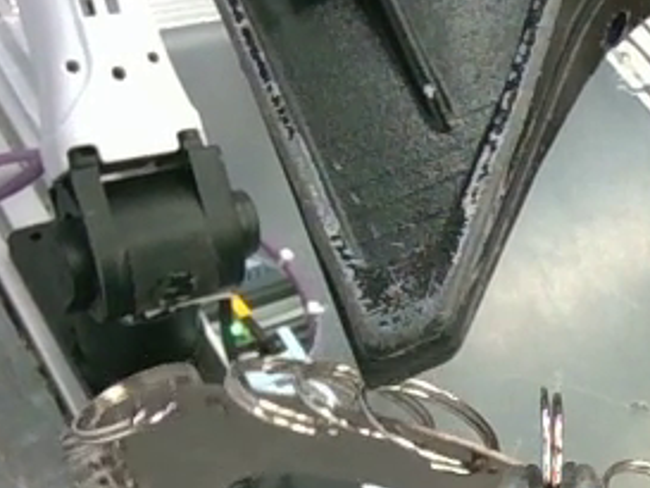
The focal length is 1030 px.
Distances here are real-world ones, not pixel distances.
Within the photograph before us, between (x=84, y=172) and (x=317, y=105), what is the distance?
33.1 centimetres

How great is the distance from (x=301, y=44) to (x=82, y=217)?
0.33 metres

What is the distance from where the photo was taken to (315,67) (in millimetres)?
165

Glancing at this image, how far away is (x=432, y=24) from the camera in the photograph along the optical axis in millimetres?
165

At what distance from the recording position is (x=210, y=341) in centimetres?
60.4

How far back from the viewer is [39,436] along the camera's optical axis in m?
0.56

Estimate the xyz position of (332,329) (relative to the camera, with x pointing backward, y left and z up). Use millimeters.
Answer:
(-631, -6, -52)

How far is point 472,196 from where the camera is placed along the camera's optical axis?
0.15 meters

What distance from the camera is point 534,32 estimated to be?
154 millimetres

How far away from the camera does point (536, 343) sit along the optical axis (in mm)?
644

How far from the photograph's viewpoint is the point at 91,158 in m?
0.48

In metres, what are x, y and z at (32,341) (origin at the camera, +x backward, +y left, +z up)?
(-0.601, 0.153, -0.055)

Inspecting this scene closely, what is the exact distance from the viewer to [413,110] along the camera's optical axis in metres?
0.16

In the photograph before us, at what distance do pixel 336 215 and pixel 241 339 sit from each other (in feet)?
1.55

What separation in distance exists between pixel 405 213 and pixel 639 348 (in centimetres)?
54.5

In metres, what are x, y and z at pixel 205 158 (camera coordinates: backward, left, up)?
(-0.495, 0.050, 0.037)
